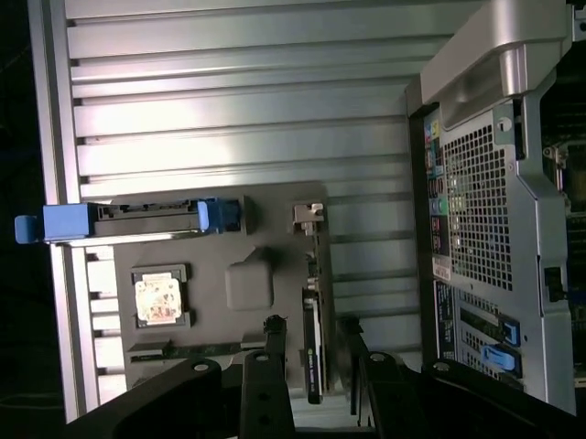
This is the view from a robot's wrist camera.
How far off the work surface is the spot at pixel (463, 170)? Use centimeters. 8.5cm.
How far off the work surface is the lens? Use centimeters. 36.9cm.
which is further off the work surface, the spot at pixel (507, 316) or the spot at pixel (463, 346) The spot at pixel (507, 316).
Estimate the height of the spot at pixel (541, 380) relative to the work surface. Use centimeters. 16.1cm.
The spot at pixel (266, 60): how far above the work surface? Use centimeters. 0.0cm.
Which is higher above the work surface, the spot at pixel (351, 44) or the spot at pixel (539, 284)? The spot at pixel (539, 284).
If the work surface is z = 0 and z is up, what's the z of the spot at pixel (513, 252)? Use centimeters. 14.4cm.
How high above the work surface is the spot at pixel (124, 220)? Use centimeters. 15.5cm.
